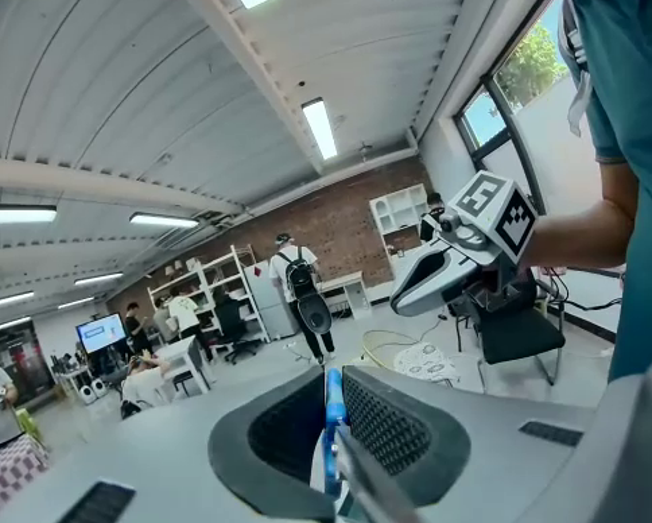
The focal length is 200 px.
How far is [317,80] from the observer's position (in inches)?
75.46

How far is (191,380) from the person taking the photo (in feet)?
10.52

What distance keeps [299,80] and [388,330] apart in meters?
3.50

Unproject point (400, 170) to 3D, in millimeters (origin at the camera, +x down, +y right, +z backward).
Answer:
(-2083, 1682, -4245)

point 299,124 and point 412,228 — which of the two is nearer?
point 299,124

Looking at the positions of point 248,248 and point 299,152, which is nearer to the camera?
point 299,152

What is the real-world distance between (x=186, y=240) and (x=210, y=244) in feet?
2.18

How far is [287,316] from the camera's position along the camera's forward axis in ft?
14.07

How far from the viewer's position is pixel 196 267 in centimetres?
449.6

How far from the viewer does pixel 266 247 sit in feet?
16.38

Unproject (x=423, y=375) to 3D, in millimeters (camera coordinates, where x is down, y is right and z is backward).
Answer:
(718, 612, -1095)

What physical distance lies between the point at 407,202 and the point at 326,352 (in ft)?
11.17

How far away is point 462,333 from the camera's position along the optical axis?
2.19 m

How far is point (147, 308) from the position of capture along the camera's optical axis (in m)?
5.39

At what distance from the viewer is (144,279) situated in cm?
523.3

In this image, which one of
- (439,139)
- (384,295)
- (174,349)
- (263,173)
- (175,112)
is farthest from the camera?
(384,295)

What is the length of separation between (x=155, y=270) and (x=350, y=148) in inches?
248.27

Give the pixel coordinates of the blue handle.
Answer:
(332, 414)
